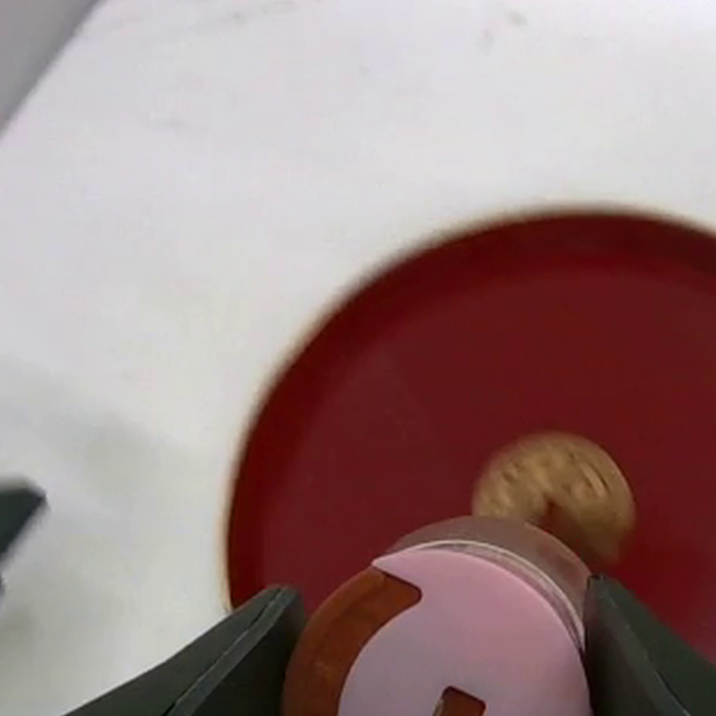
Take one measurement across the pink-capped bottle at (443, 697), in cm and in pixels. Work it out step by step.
Physical size: about 4.2 cm
Endpoints: (284, 697), (588, 697)
Size in the image = 588 - 284 = 304 px
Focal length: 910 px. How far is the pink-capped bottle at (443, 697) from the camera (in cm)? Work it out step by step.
Depth = focal length * physical size / size in the image = 910 * 4.2 / 304 = 12.6 cm
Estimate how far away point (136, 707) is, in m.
0.094
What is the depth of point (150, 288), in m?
0.518
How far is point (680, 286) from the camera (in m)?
0.440
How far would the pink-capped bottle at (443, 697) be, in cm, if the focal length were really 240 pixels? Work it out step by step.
Depth = focal length * physical size / size in the image = 240 * 4.2 / 304 = 3.3 cm
